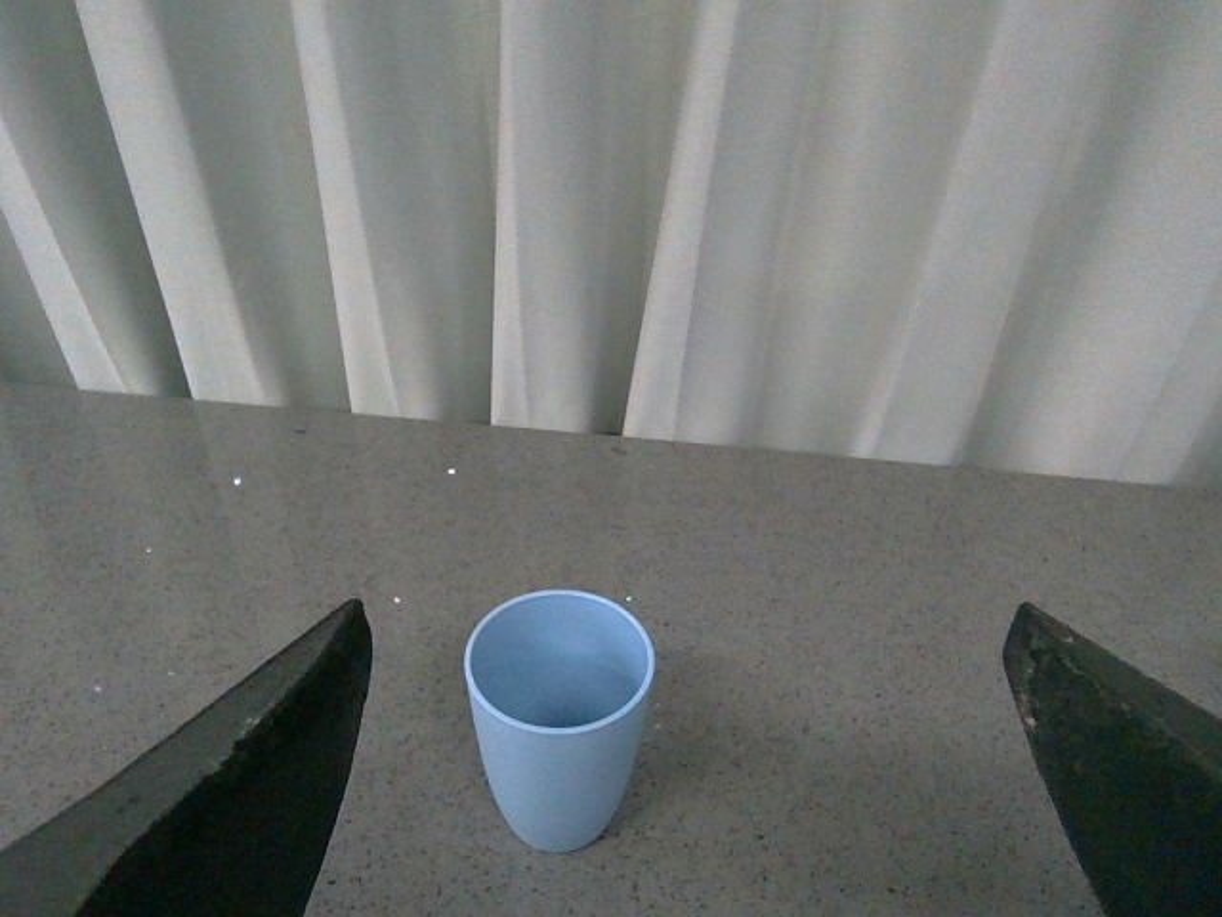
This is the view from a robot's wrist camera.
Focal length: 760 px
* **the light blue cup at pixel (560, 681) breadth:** 68 millimeters
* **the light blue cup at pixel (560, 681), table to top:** 103 millimeters
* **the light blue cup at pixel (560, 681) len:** 117 millimeters
